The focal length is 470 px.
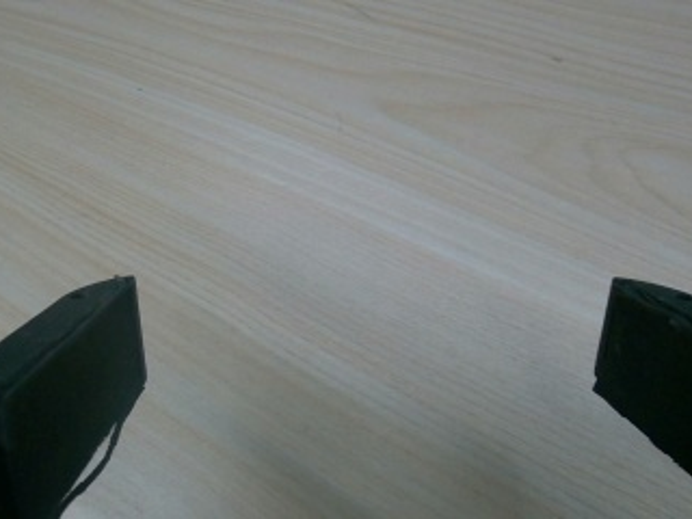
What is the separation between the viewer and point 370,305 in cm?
14.7

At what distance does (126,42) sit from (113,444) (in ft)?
0.603

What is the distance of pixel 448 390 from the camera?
0.134m

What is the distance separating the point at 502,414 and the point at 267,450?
0.213 ft

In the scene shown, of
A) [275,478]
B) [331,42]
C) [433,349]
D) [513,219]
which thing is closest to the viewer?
[275,478]

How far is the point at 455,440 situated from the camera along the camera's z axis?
0.416 feet

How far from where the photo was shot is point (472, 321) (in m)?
0.144

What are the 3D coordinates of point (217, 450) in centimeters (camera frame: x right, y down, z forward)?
(-3.4, 5.1, 12.3)

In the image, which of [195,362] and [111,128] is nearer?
[195,362]

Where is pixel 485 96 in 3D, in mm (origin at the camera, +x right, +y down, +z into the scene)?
(54, -64, 186)

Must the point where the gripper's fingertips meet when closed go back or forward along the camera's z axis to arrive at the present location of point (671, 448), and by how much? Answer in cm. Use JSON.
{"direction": "back", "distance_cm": 4.0}

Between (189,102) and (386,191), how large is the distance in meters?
0.093

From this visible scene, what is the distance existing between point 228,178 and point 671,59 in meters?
0.182

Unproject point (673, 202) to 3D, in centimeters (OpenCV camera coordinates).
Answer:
(11.0, -1.9, 16.2)

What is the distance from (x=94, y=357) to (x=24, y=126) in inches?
6.82

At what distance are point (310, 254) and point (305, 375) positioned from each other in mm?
40

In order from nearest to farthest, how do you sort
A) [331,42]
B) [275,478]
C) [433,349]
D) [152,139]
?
[275,478] → [433,349] → [152,139] → [331,42]

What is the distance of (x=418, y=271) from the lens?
0.153m

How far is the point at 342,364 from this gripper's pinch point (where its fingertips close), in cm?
3.2

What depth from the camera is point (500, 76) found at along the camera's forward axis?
19.1cm

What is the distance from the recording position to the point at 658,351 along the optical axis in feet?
0.240

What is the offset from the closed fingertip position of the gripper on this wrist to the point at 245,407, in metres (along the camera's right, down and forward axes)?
(-0.032, 0.033, 0.016)

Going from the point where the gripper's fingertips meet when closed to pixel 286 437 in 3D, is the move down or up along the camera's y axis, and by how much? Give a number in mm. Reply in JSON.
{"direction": "down", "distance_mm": 39}

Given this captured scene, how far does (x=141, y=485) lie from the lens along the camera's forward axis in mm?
119

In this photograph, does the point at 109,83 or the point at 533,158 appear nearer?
the point at 533,158

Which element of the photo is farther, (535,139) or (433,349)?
(535,139)

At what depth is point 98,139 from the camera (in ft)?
0.604
